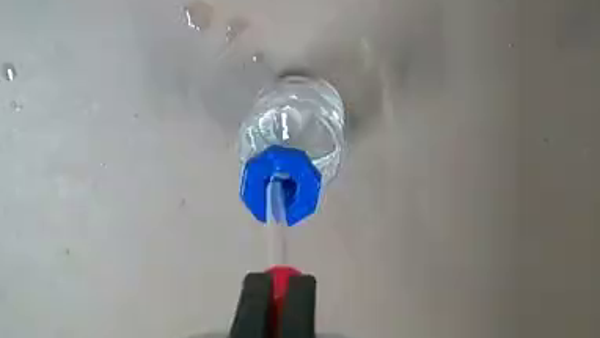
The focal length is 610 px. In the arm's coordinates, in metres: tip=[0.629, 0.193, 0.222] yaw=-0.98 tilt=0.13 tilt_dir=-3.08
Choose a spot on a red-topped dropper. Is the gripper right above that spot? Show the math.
Red-topped dropper: at (278, 293)
Going straight down, the gripper lands at: (316, 148)
Offset right in the picture ~ 0.002 m
Offset up in the picture ~ 0.012 m, ignoring height (the point only appears below the landing spot because of the viewpoint)
Picture right, in the arm's axes = (cos(yaw), sin(yaw)) = (cos(-0.98), sin(-0.98)) = (0.557, -0.830)
Picture up, in the arm's axes = (-sin(yaw), cos(yaw)) = (0.830, 0.557)
Move = offset right * picture right + offset up * picture up = 0.002 * (0.557, -0.830) + 0.012 * (0.830, 0.557) = (0.011, 0.005) m
New position = tip + move = (0.629, 0.193) + (0.011, 0.005) = (0.640, 0.198) m
Distance to move = sqrt(0.011**2 + 0.005**2) = 0.012 m
Lined up (within 0.02 m)? 0.012 < 0.02, so yes
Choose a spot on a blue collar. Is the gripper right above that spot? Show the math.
Blue collar: at (278, 181)
Going straight down, the gripper lands at: (316, 148)
Offset right in the picture ~ -0.015 m
Offset up in the picture ~ -0.009 m
Picture right, in the arm's axes = (cos(yaw), sin(yaw)) = (cos(-0.98), sin(-0.98)) = (0.557, -0.830)
Picture up, in the arm's axes = (-sin(yaw), cos(yaw)) = (0.830, 0.557)
Move = offset right * picture right + offset up * picture up = -0.015 * (0.557, -0.830) + (-0.009) * (0.830, 0.557) = (-0.016, 0.007) m
New position = tip + move = (0.629, 0.193) + (-0.016, 0.007) = (0.613, 0.200) m
Distance to move = sqrt((-0.016)**2 + 0.007**2) = 0.017 m
Lined up (within 0.02 m)? 0.017 < 0.02, so yes
